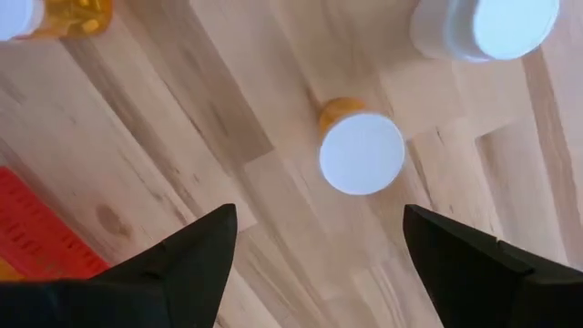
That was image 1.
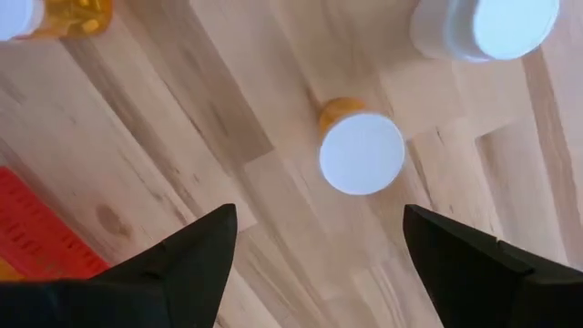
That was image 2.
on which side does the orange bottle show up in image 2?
left
